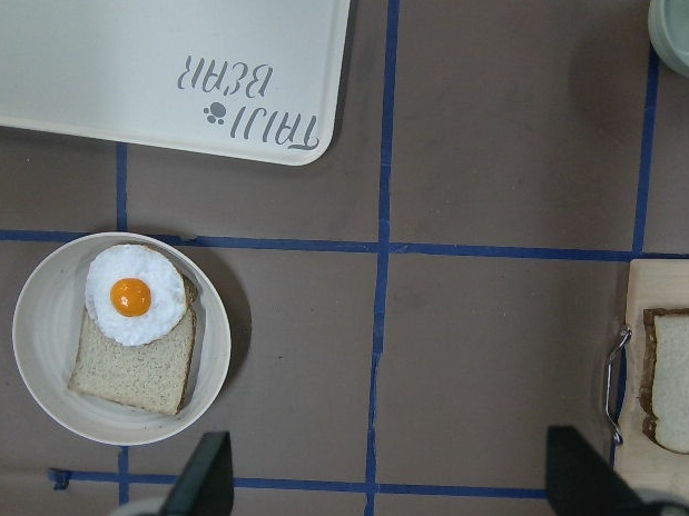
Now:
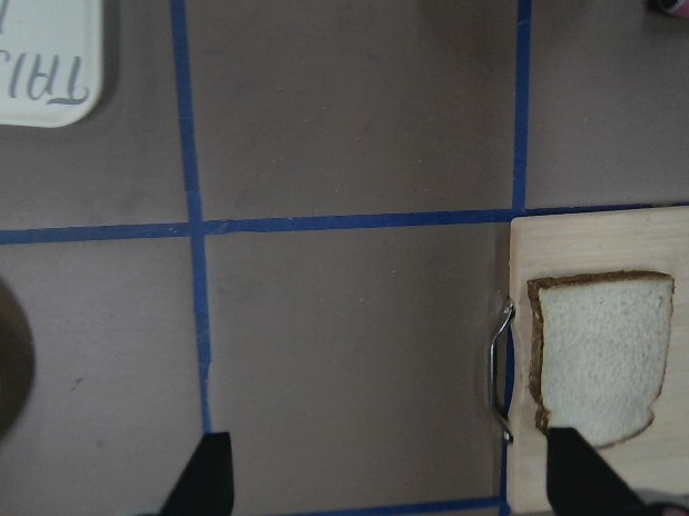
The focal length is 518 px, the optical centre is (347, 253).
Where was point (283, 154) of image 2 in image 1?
[455, 196]
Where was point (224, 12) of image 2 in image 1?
[423, 90]
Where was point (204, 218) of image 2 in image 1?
[390, 240]
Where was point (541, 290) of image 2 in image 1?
[656, 317]
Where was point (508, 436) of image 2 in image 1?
[618, 438]
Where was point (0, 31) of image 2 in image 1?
[262, 94]
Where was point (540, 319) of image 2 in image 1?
[654, 341]
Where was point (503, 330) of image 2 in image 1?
[619, 349]
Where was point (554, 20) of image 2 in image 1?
[675, 107]
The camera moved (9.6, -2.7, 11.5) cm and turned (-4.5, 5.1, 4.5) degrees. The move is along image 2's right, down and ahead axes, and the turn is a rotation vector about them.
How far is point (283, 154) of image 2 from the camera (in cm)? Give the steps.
In image 1: (455, 196)
Lens distortion: small
Corrected for the turn = (455, 196) rotated by (4.5, -5.1, -4.5) degrees = (402, 149)
Shift in x = 402 - 283 = 119 px
Pixels from centre = 402 - 347 = 55 px
Depth = (focal length * move right - pixels from centre * move ahead) / shift = (518 * 9.6 - 55 * 11.5) / 119 = (4972.8 - 632.5) / 119 = 4340.3 / 119 = 36.5 cm
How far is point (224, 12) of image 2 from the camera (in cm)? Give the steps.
In image 1: (423, 90)
Lens distortion: small
Corrected for the turn = (423, 90) rotated by (4.5, -5.1, -4.5) degrees = (363, 42)
Shift in x = 363 - 224 = 139 px
Pixels from centre = 363 - 347 = 16 px
Depth = (focal length * move right - pixels from centre * move ahead) / shift = (518 * 9.6 - 16 * 11.5) / 139 = (4972.8 - 184) / 139 = 4788.8 / 139 = 34.5 cm
